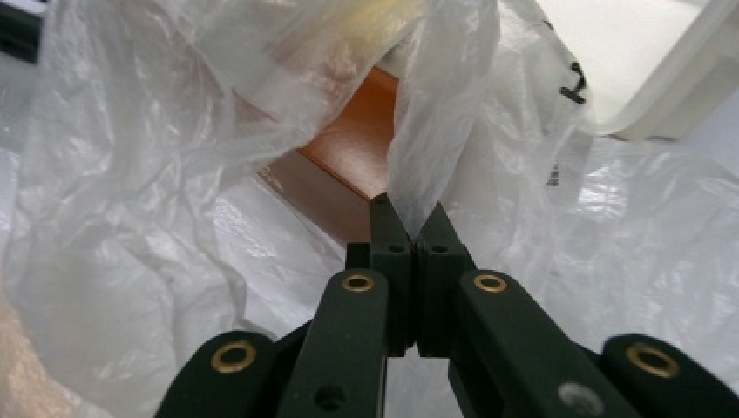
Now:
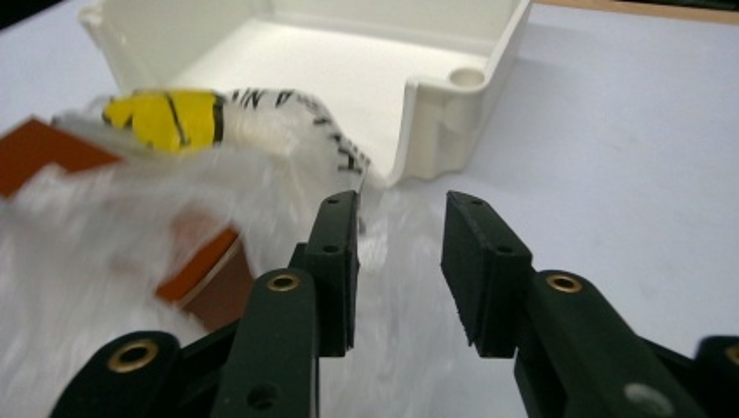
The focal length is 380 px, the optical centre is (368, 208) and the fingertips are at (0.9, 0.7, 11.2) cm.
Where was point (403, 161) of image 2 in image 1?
[642, 110]
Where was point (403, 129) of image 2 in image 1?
[661, 72]
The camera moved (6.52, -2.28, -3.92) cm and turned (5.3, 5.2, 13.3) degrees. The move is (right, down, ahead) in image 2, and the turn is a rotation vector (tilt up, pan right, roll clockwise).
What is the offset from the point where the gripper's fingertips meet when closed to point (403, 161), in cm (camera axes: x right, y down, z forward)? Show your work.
Match in image 1: (642, 110)
Lens distortion: small
Without the rotation = (642, 110) rotated by (-5.3, -5.2, -13.3) degrees = (564, 99)
Shift in x = 564 - 403 = 161 px
Pixels from centre = 564 - 368 = 196 px
Depth = (focal length * move right - pixels from centre * move ahead) / shift = (380 * 6.52 - 196 * (-3.92)) / 161 = (2477.6 - (-768.32)) / 161 = 3245.92 / 161 = 20.2 cm
Right of the camera = (x - centre x) * depth / focal length = (403 - 368) * 20.2 / 380 = 1.9 cm
Down from the camera = (y - centre y) * depth / focal length = (161 - 208) * 20.2 / 380 = -2.5 cm
From the fingertips = (right, down, depth) - fingertips = (1.9, -2.5, 20.2) - (0.9, 0.7, 11.2) = (1.0, -3.2, 9.0) cm
If I closed now, would that point be between the fingertips? no
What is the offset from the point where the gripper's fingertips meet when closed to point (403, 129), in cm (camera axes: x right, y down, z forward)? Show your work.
Match in image 1: (661, 72)
Lens distortion: small
Without the rotation = (661, 72) rotated by (-5.3, -5.2, -13.3) degrees = (570, 63)
Shift in x = 570 - 403 = 167 px
Pixels from centre = 570 - 368 = 202 px
Depth = (focal length * move right - pixels from centre * move ahead) / shift = (380 * 6.52 - 202 * (-3.92)) / 167 = (2477.6 - (-791.84)) / 167 = 3269.44 / 167 = 19.6 cm
Right of the camera = (x - centre x) * depth / focal length = (403 - 368) * 19.6 / 380 = 1.8 cm
Down from the camera = (y - centre y) * depth / focal length = (129 - 208) * 19.6 / 380 = -4.1 cm
From the fingertips = (right, down, depth) - fingertips = (1.8, -4.1, 19.6) - (0.9, 0.7, 11.2) = (0.9, -4.8, 8.4) cm
If I closed now, would that point be between the fingertips? no
